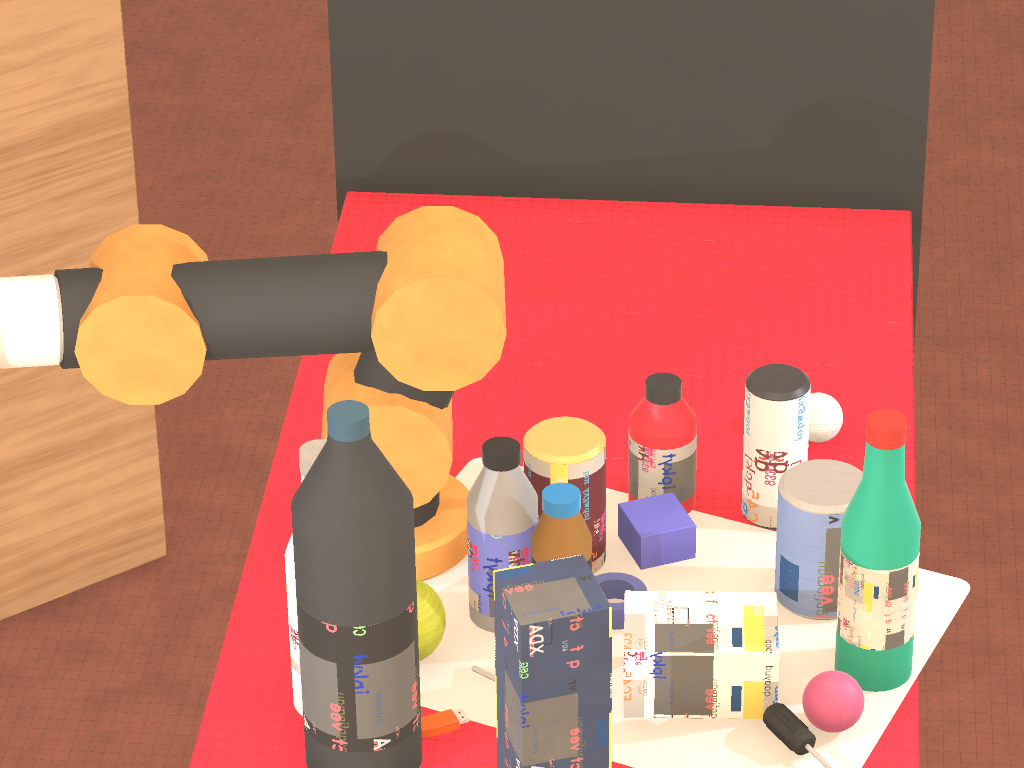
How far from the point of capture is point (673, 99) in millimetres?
3184

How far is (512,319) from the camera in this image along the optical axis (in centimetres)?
306.6

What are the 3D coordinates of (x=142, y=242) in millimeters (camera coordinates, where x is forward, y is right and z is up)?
(2717, -299, 114)

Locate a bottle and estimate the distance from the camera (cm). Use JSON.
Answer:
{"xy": [497, 523], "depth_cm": 260.6}

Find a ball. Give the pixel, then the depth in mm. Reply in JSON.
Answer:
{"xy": [833, 701], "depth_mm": 2523}

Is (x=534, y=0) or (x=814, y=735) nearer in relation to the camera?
(x=814, y=735)

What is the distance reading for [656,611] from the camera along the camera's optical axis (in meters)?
2.577

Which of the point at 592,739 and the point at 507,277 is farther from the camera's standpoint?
the point at 507,277

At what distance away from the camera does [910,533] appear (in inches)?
99.41

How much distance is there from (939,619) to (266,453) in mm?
2020

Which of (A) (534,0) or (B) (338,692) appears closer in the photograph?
(B) (338,692)

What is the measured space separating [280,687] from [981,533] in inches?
76.86

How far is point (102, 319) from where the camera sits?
2658mm

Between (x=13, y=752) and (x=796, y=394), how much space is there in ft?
5.319

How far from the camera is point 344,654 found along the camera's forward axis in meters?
2.428

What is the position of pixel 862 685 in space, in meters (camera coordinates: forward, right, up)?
(2.593, 0.270, -0.233)

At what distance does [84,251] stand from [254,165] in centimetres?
120.5

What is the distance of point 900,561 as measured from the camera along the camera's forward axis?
2531mm

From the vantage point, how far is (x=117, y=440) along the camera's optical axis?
4.235 metres
